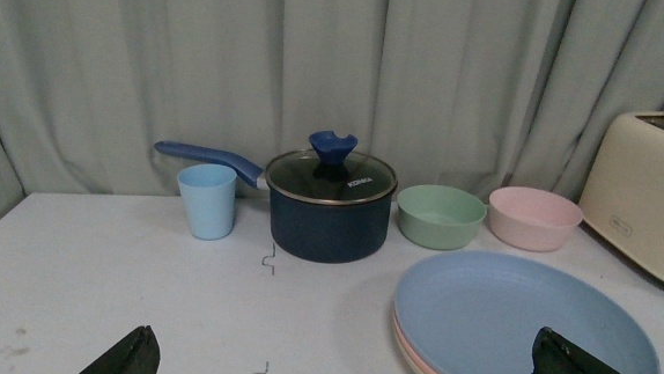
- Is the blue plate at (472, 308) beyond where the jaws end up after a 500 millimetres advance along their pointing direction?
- No
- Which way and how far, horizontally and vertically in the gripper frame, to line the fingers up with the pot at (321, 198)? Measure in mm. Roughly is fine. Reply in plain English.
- The alignment correction needed for the pot at (321, 198) in the tool frame is 24 millimetres to the right and 163 millimetres down.
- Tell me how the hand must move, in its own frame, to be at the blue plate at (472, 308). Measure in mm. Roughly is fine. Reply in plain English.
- Using the gripper's own axes, the move from the fingertips to the blue plate at (472, 308) is 183 millimetres to the right, 246 millimetres down and 309 millimetres forward.
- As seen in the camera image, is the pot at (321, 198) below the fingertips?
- No.
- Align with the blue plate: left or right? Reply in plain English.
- The side of the gripper that the blue plate is on is the right.
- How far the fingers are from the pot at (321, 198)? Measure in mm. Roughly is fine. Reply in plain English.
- The separation between the fingertips and the pot measures 439 millimetres.
